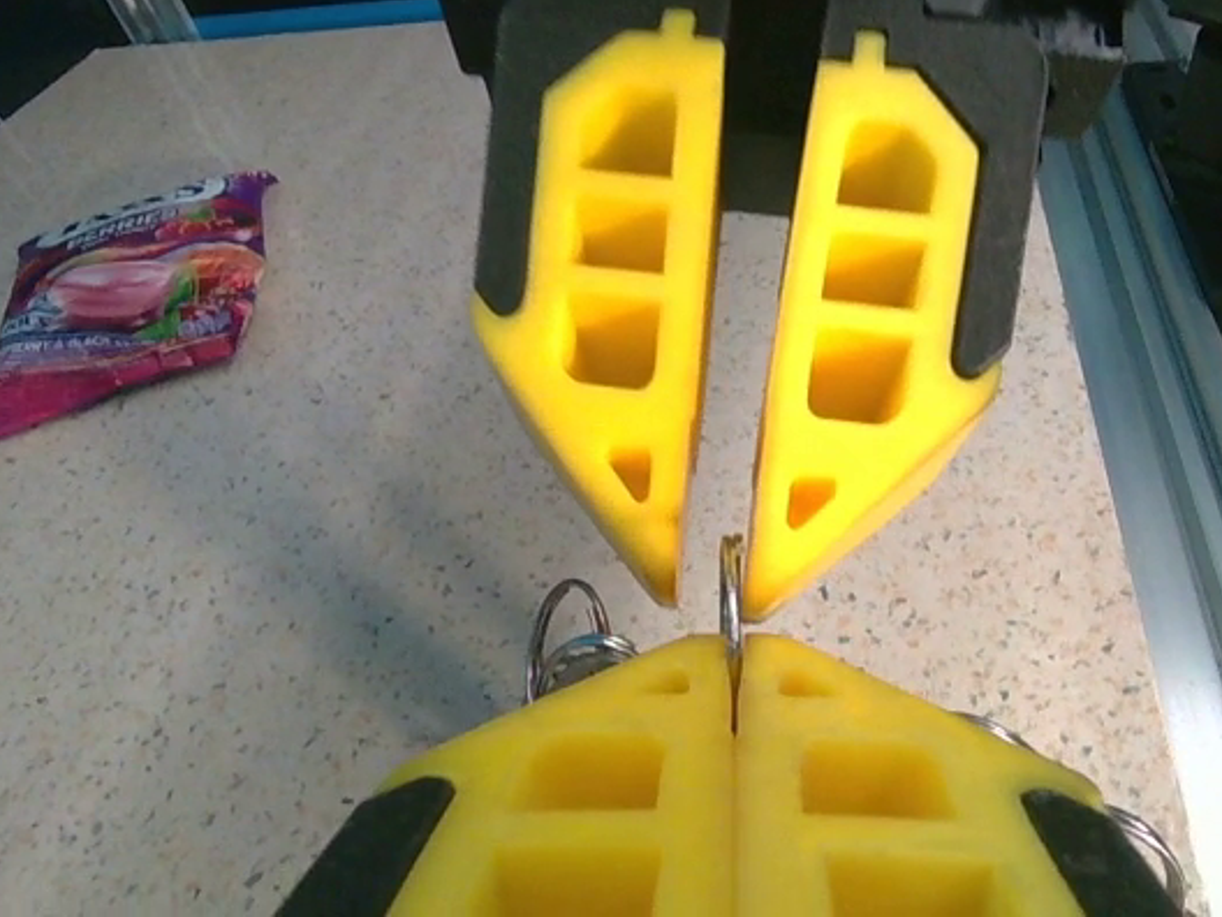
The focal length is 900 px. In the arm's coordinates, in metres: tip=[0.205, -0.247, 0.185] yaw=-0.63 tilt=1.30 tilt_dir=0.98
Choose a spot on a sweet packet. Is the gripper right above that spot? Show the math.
Sweet packet: at (130, 297)
Spot straight below the gripper: below the image
Error right in the image ≈ -0.312 m
Error up in the image ≈ 0.281 m
Image right, in the arm's axes = (cos(yaw), sin(yaw)) = (cos(-0.63), sin(-0.63)) = (0.808, -0.589)
Image up, in the arm's axes = (-sin(yaw), cos(yaw)) = (0.589, 0.808)
Move = error right · image right + error up · image up = -0.312 · (0.808, -0.589) + 0.281 · (0.589, 0.808) = (-0.087, 0.411) m
Target = tip + move = (0.205, -0.247) + (-0.087, 0.411) = (0.118, 0.164) m
Distance to move = √((-0.087)² + 0.411²) = 0.420 m
Lined up (within 0.02 m)? 0.420 ≥ 0.02, so no
